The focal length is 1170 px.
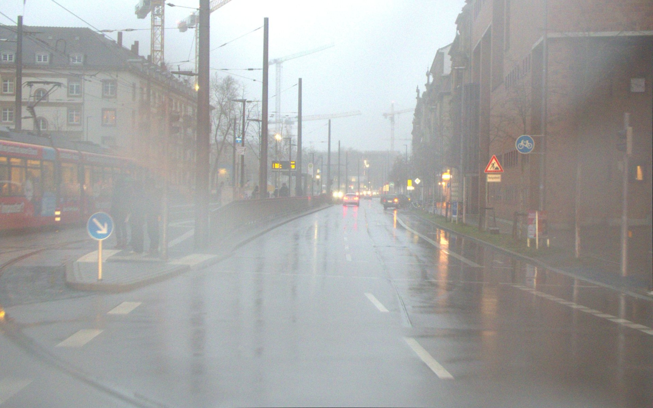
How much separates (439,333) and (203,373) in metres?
32.2

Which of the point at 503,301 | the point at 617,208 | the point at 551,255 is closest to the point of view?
the point at 551,255

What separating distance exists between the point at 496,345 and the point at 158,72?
33675 mm

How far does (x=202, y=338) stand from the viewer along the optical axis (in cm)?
1771

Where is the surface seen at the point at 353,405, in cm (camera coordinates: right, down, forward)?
(21, 149, 850)

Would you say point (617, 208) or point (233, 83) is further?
point (617, 208)

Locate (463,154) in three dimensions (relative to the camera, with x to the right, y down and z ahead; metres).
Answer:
(5.88, -1.89, 49.20)

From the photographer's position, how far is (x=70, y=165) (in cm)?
1758

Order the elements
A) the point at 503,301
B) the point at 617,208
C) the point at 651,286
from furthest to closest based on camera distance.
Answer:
the point at 617,208 → the point at 503,301 → the point at 651,286

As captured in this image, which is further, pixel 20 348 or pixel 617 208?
pixel 617 208

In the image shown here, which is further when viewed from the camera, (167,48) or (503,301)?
(503,301)

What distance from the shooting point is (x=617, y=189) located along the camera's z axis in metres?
54.9

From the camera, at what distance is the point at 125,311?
17.6 m

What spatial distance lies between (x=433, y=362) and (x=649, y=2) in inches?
1635

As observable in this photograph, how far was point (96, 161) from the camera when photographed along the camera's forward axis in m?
17.6

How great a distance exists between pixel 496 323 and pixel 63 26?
113ft

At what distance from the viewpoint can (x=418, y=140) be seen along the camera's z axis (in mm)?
49483

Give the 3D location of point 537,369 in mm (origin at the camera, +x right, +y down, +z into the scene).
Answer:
(6895, 5444, 37703)

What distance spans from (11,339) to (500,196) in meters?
34.1

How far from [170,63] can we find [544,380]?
2339 centimetres

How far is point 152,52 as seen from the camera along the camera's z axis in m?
17.6

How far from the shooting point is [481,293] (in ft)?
161

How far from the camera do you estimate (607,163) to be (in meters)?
55.0
